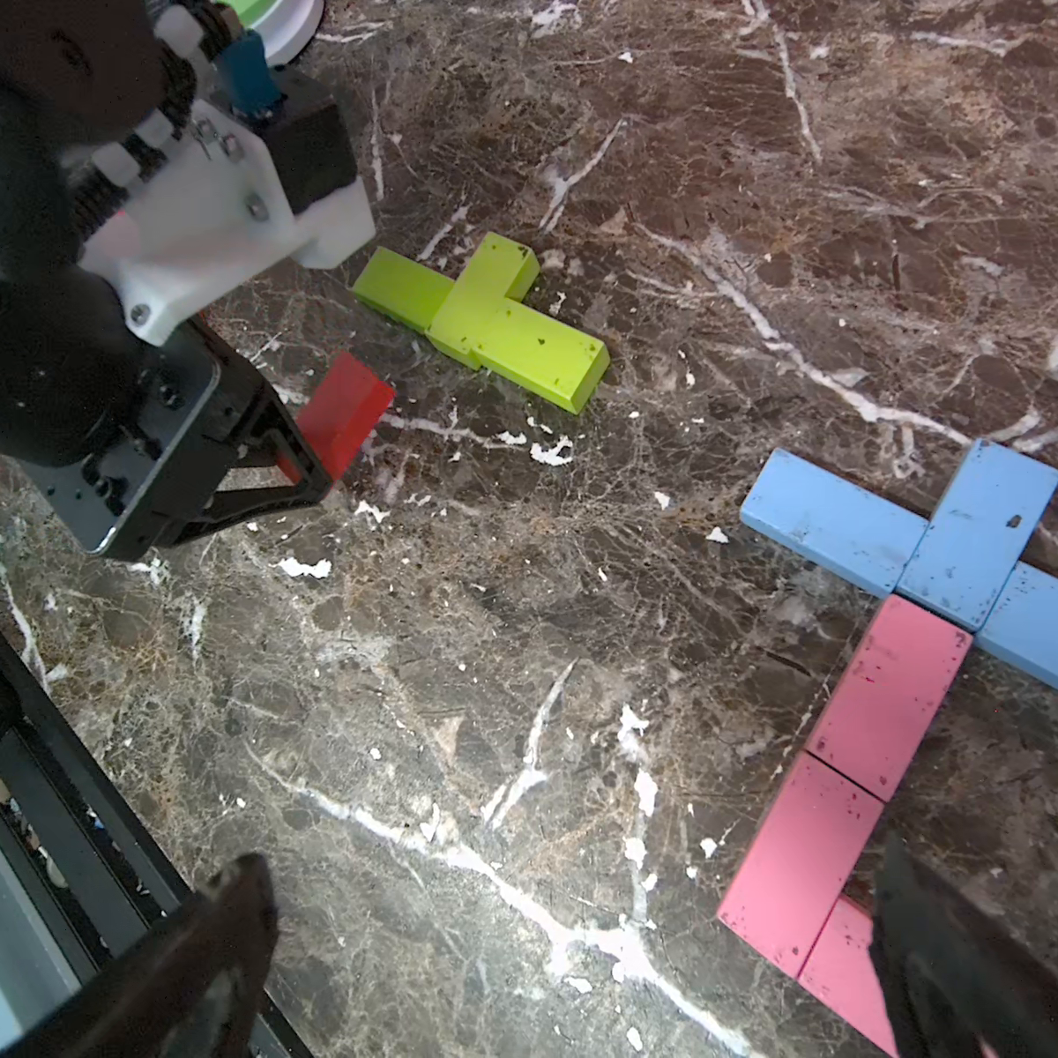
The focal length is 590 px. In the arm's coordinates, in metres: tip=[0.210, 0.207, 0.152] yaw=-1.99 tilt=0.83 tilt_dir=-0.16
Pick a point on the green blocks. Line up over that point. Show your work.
Green blocks: pixel (481, 317)
Spot straight below the gripper: (669, 814)
Error right in the image: about -0.079 m
Error up in the image: about 0.209 m
Image right, in the arm's axes = (cos(yaw), sin(yaw)) = (cos(-1.99), sin(-1.99)) = (-0.407, -0.913)
Image up, in the arm's axes = (-sin(yaw), cos(yaw)) = (0.913, -0.407)
Move = error right * image right + error up * image up = -0.079 * (-0.407, -0.913) + 0.209 * (0.913, -0.407) = (0.223, -0.013) m
New position = tip + move = (0.210, 0.207) + (0.223, -0.013) = (0.433, 0.194) m
Length of the move = sqrt(0.223^2 + (-0.013)^2) = 0.223 m
Lined up already (within 0.02 m)? 0.223 >= 0.02, so no
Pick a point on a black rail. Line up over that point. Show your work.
Black rail: pixel (4, 696)
Spot straight below the gripper: (669, 814)
Error right in the image: about -0.358 m
Error up in the image: about 0.045 m
Image right, in the arm's axes = (cos(yaw), sin(yaw)) = (cos(-1.99), sin(-1.99)) = (-0.407, -0.913)
Image up, in the arm's axes = (-sin(yaw), cos(yaw)) = (0.913, -0.407)
Move = error right * image right + error up * image up = -0.358 * (-0.407, -0.913) + 0.045 * (0.913, -0.407) = (0.187, 0.309) m
New position = tip + move = (0.210, 0.207) + (0.187, 0.309) = (0.397, 0.516) m
Length of the move = sqrt(0.187^2 + 0.309^2) = 0.361 m
Lined up already (within 0.02 m)? 0.361 >= 0.02, so no
